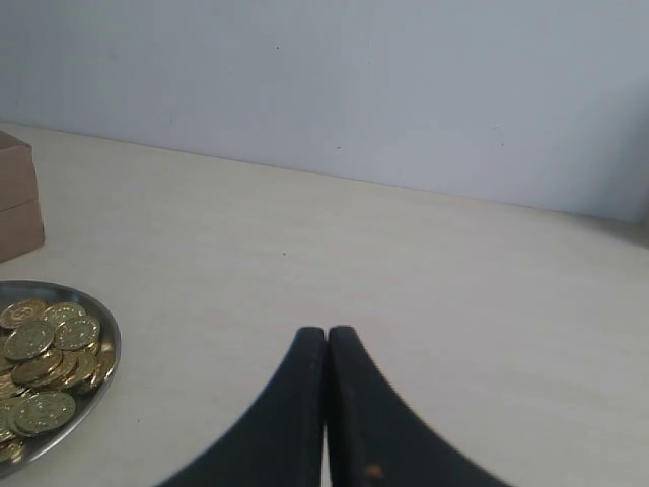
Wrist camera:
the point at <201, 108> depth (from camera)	68.2 centimeters
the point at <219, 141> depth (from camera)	70.3 centimeters
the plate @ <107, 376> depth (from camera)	34.2 centimeters
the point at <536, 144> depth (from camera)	60.8 centimeters
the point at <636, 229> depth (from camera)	63.9 centimeters
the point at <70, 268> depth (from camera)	46.5 centimeters
